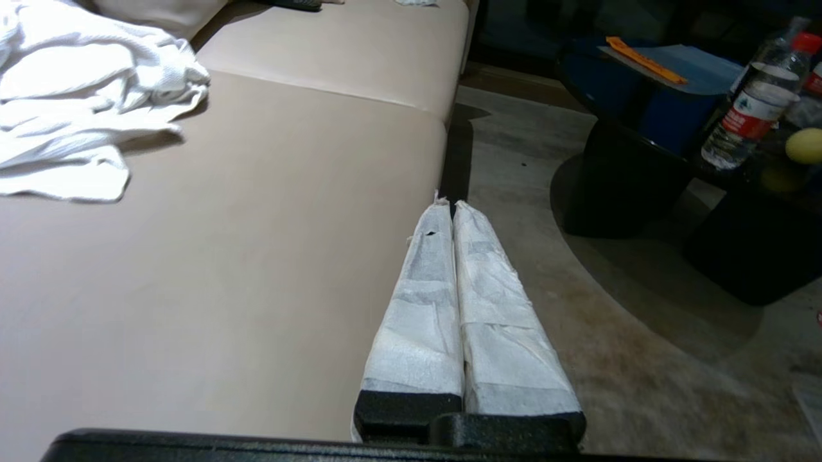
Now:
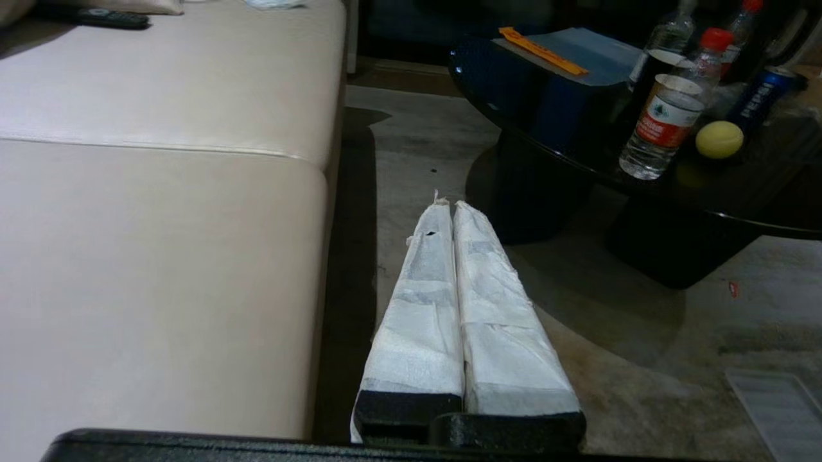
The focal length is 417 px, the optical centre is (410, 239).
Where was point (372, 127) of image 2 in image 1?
[473, 121]
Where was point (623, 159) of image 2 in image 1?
[705, 150]
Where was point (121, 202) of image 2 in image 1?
[308, 116]
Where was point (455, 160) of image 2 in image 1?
[545, 159]
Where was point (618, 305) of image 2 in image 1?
[687, 306]
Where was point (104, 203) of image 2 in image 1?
[298, 115]
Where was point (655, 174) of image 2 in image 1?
[735, 164]
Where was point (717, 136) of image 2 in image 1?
[807, 141]
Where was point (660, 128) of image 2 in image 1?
[743, 120]
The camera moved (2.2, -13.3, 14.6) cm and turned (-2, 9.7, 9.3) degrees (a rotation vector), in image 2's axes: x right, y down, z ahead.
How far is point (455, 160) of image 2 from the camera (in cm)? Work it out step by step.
Match in image 1: (545, 159)
Lens distortion: small
With the camera's turn undone = (545, 159) rotated by (2, -9.7, -9.3) degrees = (456, 132)
Parallax in y = 132 - 160 = -28 px
Pixels from centre = 132 - 239 = -107 px
Depth = (focal length × move down - pixels from centre × move ahead) / parallax = (417 × (-13.3) - (-107) × 14.6) / (-28) = (-5546.1 - (-1562.2)) / (-28) = -3983.9 / (-28) = 142.3 cm
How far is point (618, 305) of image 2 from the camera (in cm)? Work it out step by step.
Match in image 1: (687, 306)
Lens distortion: small
With the camera's turn undone = (687, 306) rotated by (2, -9.7, -9.3) degrees = (599, 250)
Parallax in y = 250 - 305 = -55 px
Pixels from centre = 250 - 239 = 11 px
Depth = (focal length × move down - pixels from centre × move ahead) / parallax = (417 × (-13.3) - 11 × 14.6) / (-55) = (-5546.1 - 160.6) / (-55) = -5706.7 / (-55) = 103.8 cm
